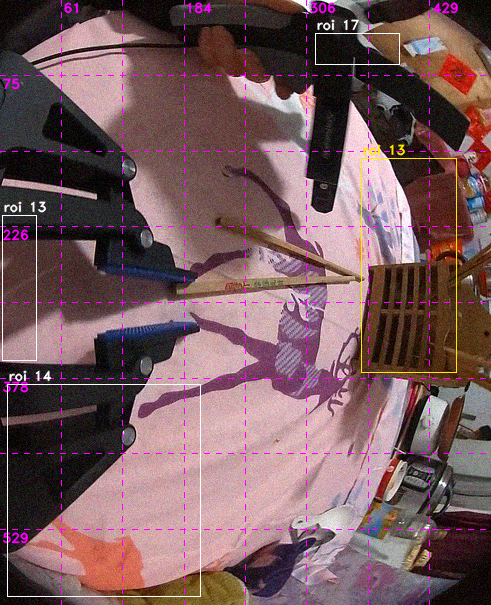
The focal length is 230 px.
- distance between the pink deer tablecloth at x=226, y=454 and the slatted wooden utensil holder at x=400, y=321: 9.2 in
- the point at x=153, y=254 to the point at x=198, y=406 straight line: 3.6 in
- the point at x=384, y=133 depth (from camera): 49.7 in
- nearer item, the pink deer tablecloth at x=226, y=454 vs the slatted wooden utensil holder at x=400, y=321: the pink deer tablecloth
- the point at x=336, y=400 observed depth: 8.9 in
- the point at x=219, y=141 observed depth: 5.5 in
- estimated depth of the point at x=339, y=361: 9.1 in
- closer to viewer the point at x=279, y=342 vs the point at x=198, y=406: the point at x=198, y=406
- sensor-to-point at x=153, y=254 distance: 3.3 in
